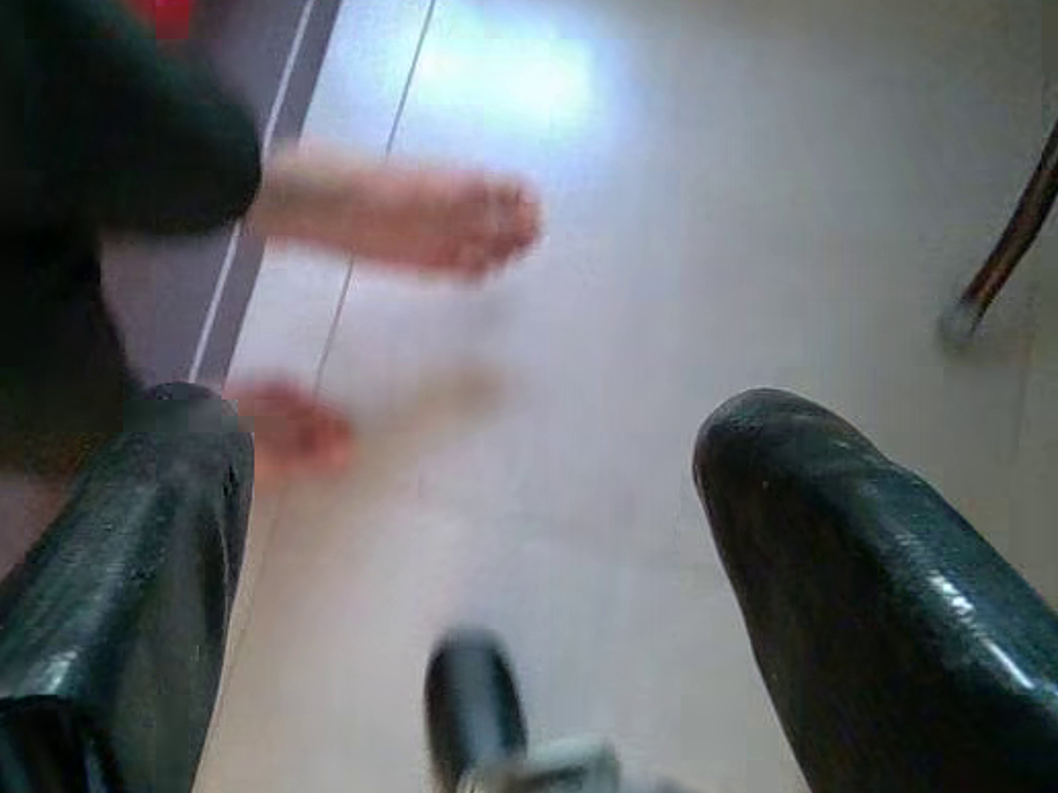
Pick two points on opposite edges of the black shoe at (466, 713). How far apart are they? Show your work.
True size ≈ 7.1 cm
Endpoints: (426, 724), (518, 701)
Size in pixels = √((518 − 426)² + (724 − 701)²) = 95 px
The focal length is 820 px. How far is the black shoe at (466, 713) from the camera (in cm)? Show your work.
Distance = focal length × true size ÷ size in pixels = 820 × 7.1 ÷ 95 = 61.3 cm
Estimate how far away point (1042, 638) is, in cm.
5.7
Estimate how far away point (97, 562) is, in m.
0.062
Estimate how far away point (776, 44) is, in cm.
83.9
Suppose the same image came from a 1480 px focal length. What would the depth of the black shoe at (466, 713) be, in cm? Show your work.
Distance = focal length × true size ÷ size in pixels = 1480 × 7.1 ÷ 95 = 110.6 cm
